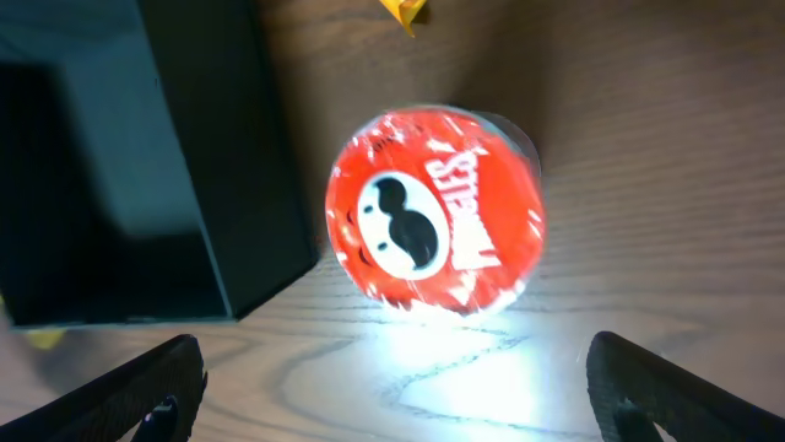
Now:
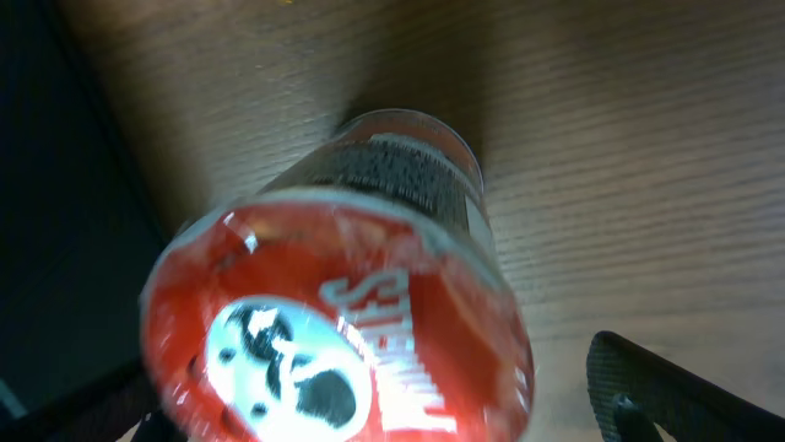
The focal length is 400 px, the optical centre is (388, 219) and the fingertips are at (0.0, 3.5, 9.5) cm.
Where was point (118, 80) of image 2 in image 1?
[290, 93]
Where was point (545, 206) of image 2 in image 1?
[592, 191]
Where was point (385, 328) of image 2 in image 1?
[460, 193]
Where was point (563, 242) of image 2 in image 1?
[607, 221]
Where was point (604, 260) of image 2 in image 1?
[643, 239]
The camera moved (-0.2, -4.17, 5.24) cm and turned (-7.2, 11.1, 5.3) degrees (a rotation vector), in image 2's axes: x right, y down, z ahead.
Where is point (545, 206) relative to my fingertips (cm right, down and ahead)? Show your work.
In image 1: (592, 191)
Lens distortion: small
With the camera's turn undone = (592, 191) rotated by (7.2, -11.1, -5.3) degrees = (500, 129)
Shift in y = 129 - 206 = -77 px
Pixels from centre = 129 - 219 = -90 px
Depth = (focal length * move down - pixels from centre * move ahead) / shift = (400 * (-4.17) - (-90) * 5.24) / (-77) = (-1668 - (-471.6)) / (-77) = -1196.4 / (-77) = 15.5 cm
Right of the camera = (x - centre x) * depth / focal length = (545 - 388) * 15.5 / 400 = 6.1 cm
Down from the camera = (y - centre y) * depth / focal length = (206 - 219) * 15.5 / 400 = -0.5 cm
Offset = (right, down, depth) - fingertips = (6.1, -0.5, 15.5) - (0.0, 3.5, 9.5) = (6.1, -4.0, 6.0) cm
Is that point where the fingertips would close? no
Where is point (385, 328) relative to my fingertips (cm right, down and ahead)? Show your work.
In image 1: (460, 193)
Lens distortion: small
With the camera's turn undone = (460, 193) rotated by (7.2, -11.1, -5.3) degrees = (377, 140)
Shift in y = 140 - 328 = -188 px
Pixels from centre = 140 - 219 = -79 px
Depth = (focal length * move down - pixels from centre * move ahead) / shift = (400 * (-4.17) - (-79) * 5.24) / (-188) = (-1668 - (-413.96)) / (-188) = -1254.04 / (-188) = 6.7 cm
Right of the camera = (x - centre x) * depth / focal length = (385 - 388) * 6.7 / 400 = -0.1 cm
Down from the camera = (y - centre y) * depth / focal length = (328 - 219) * 6.7 / 400 = 1.8 cm
Offset = (right, down, depth) - fingertips = (-0.1, 1.8, 6.7) - (0.0, 3.5, 9.5) = (-0.1, -1.7, -2.8) cm
Is that point where the fingertips would close? no
